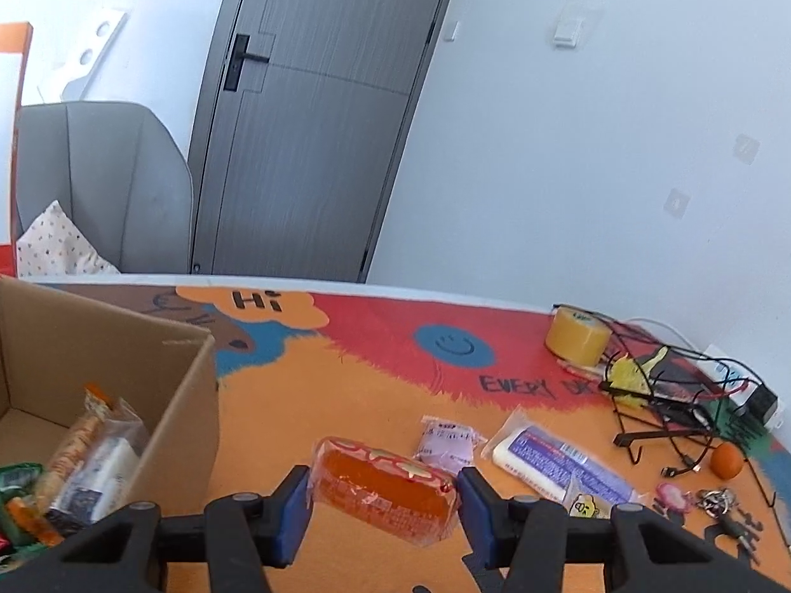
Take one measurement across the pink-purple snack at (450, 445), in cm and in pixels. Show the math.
True size ~ 4.1 cm
Endpoints: (421, 434), (473, 455)
Apparent size = sqrt((473 - 421)**2 + (455 - 434)**2) = 56 px
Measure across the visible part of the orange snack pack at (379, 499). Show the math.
True size ~ 2.3 cm
Endpoints: (370, 526), (397, 454)
Apparent size = sqrt((397 - 370)**2 + (526 - 454)**2) = 77 px
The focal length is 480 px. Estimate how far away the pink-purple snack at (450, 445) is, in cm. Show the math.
Depth = focal length * true size / apparent size = 480 * 4.1 / 56 = 35.1 cm
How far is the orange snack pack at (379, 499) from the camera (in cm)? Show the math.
Depth = focal length * true size / apparent size = 480 * 2.3 / 77 = 14.3 cm
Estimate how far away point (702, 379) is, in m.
0.68
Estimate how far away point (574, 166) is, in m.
1.06
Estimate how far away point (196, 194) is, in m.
1.70
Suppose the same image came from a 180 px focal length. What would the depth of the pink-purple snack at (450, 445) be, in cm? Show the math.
Depth = focal length * true size / apparent size = 180 * 4.1 / 56 = 13.2 cm
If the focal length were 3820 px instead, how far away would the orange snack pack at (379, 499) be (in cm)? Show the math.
Depth = focal length * true size / apparent size = 3820 * 2.3 / 77 = 114.1 cm
